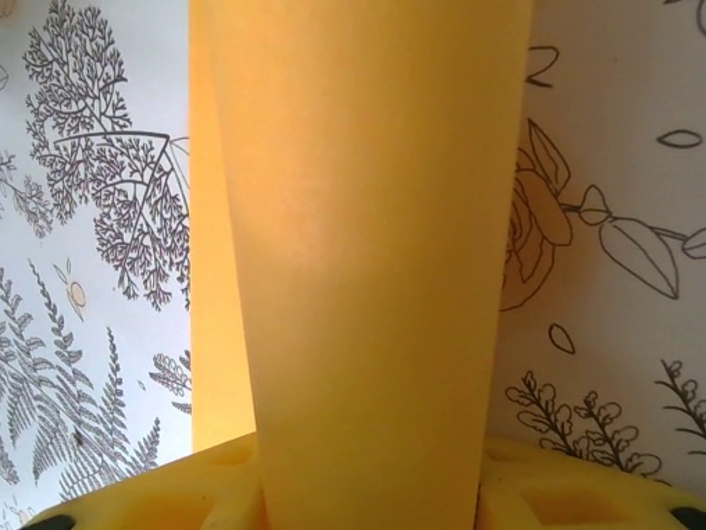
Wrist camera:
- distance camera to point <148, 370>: 144 mm.
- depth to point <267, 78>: 46 mm.
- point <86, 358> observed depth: 164 mm.
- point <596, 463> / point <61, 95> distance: 142 mm.
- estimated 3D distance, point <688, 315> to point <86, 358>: 158 mm.
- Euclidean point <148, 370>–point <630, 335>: 118 mm.
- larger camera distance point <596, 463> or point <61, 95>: Point <61, 95>.
